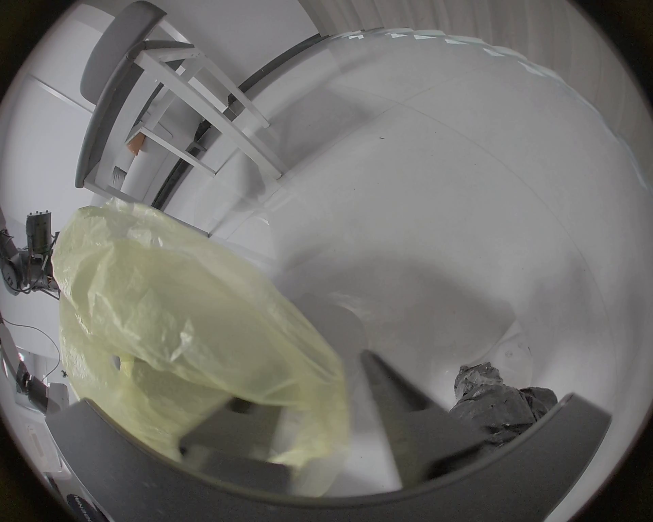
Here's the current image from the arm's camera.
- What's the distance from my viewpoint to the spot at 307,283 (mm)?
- 302 mm
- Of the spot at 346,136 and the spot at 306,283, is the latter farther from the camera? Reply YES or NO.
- NO
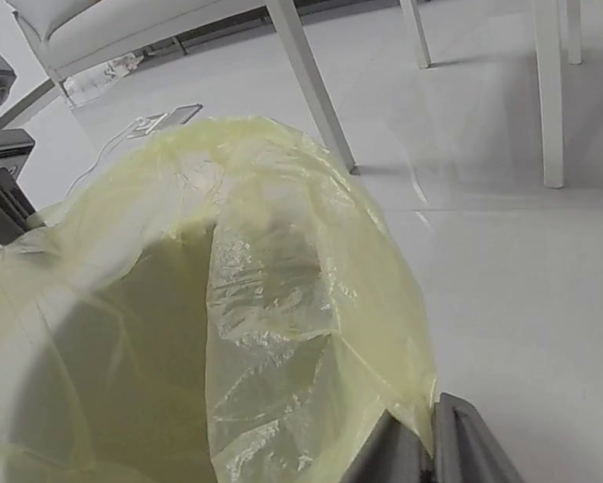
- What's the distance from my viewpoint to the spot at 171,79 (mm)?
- 1607 mm
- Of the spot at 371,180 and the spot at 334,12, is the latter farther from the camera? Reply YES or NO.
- YES
